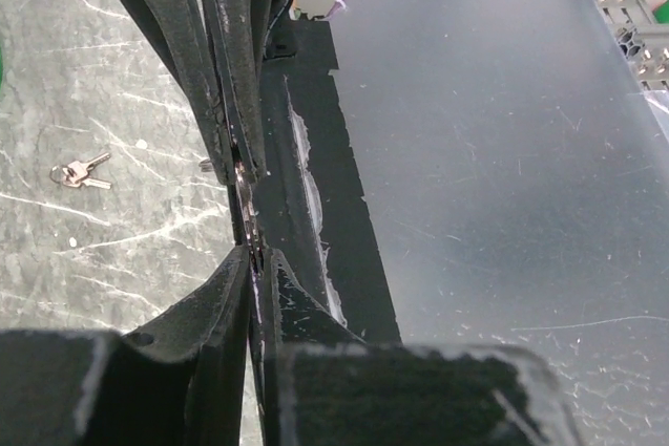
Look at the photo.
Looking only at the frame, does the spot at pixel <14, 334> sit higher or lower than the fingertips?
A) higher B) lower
B)
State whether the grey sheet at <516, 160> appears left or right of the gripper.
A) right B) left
A)
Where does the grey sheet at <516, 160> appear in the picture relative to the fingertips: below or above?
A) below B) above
B)
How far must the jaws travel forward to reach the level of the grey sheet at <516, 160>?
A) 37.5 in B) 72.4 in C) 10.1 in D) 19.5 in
C)
